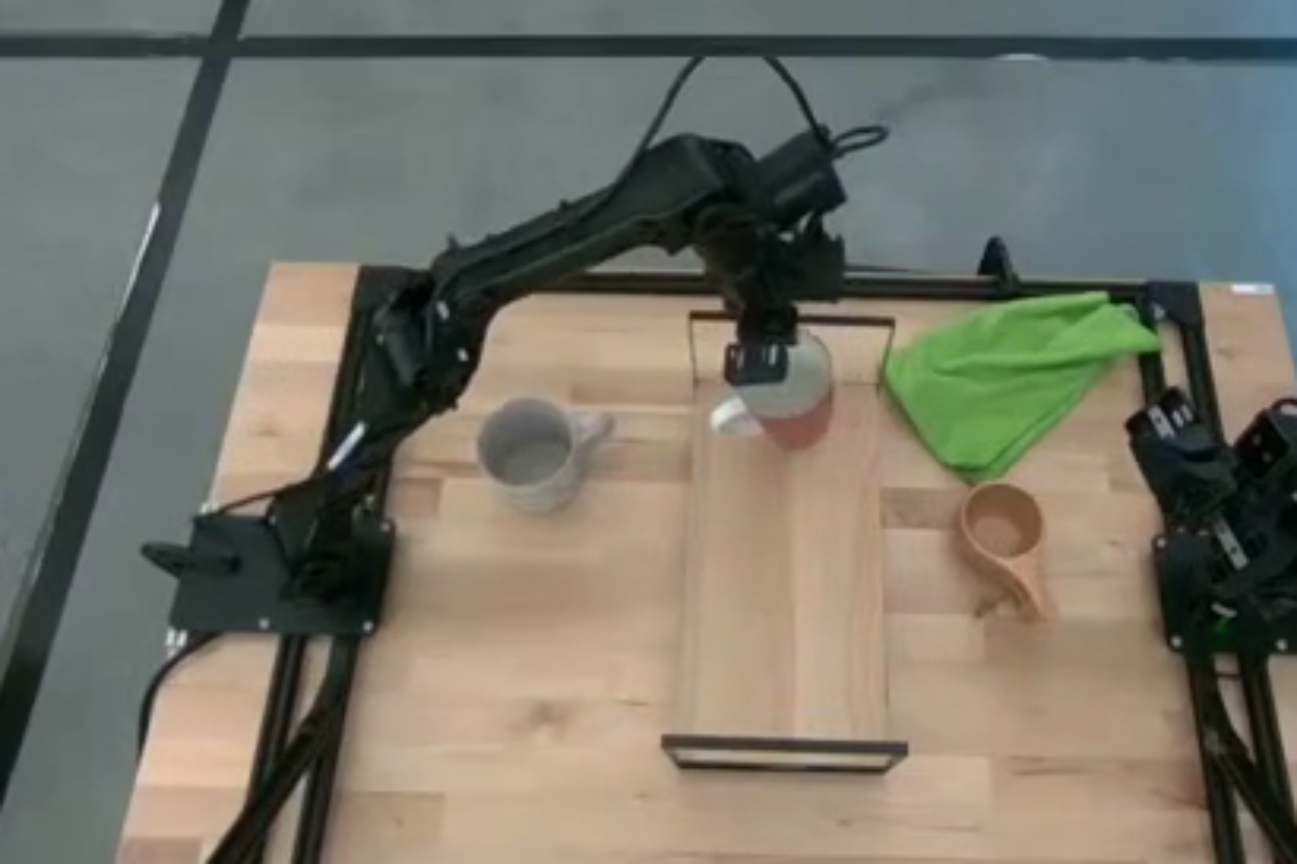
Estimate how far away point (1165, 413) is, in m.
0.85
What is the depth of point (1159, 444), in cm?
76.1
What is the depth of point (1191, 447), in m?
0.78
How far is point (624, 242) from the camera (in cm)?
76.3
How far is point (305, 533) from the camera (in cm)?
90.6
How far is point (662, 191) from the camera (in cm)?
74.5
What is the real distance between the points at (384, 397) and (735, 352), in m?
0.29
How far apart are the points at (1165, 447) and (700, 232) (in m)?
0.39
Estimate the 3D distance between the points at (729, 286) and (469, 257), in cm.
22.6
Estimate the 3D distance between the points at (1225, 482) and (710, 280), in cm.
44.2
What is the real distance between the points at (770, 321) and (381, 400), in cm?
33.5
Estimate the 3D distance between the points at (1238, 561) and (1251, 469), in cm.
8.5
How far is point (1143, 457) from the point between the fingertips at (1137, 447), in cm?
0.8
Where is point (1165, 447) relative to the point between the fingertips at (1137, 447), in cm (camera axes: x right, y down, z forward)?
2.6, 0.0, 1.1
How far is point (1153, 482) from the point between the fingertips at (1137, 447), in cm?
3.2
